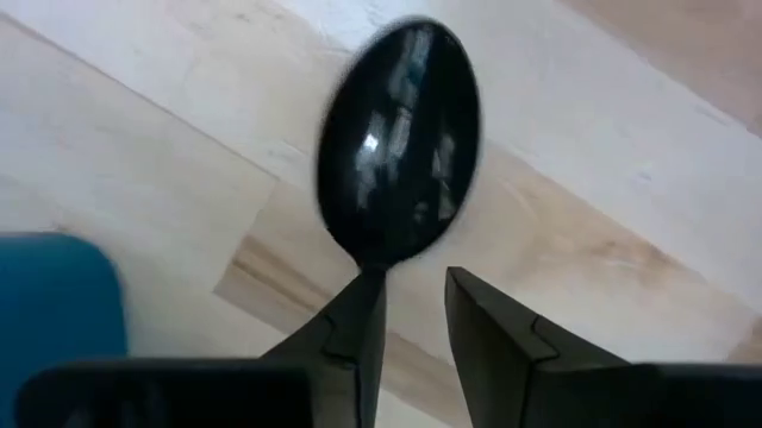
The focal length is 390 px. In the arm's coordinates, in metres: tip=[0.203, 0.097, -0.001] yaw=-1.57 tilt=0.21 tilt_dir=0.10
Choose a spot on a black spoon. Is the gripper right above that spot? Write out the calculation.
Black spoon: at (399, 140)
Going straight down, the gripper lands at: (415, 267)
Gap right in the image ≈ -0.005 m
Gap up in the image ≈ 0.039 m
Image right, in the arm's axes = (cos(yaw), sin(yaw)) = (cos(-1.57), sin(-1.57)) = (0.001, -1.000)
Image up, in the arm's axes = (-sin(yaw), cos(yaw)) = (1.000, 0.001)
Move = gap right × image right + gap up × image up = -0.005 × (0.001, -1.000) + 0.039 × (1.000, 0.001) = (0.039, 0.005) m
Target = tip + move = (0.203, 0.097) + (0.039, 0.005) = (0.242, 0.102) m
Length of the move = √(0.039² + 0.005²) = 0.039 m
Lined up (within 0.02 m)? 0.039 ≥ 0.02, so no
